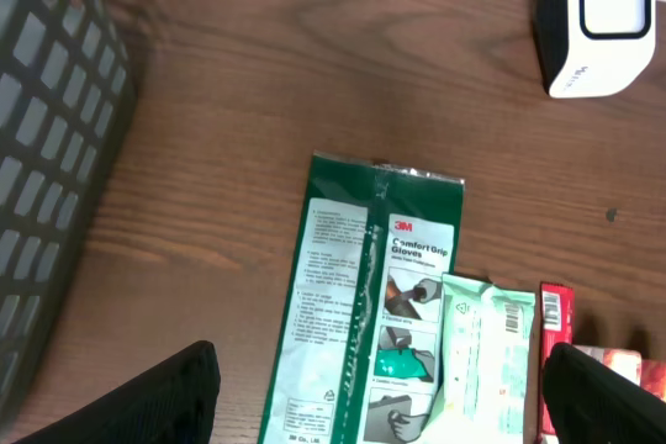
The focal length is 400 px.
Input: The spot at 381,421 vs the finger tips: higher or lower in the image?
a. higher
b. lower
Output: b. lower
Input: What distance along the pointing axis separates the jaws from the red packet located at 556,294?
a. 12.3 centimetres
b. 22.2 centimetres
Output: b. 22.2 centimetres
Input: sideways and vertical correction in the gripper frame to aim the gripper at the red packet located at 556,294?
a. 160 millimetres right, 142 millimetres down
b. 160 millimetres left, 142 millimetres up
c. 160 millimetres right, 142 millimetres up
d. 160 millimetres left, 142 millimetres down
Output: a. 160 millimetres right, 142 millimetres down
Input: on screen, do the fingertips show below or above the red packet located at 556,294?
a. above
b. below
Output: b. below
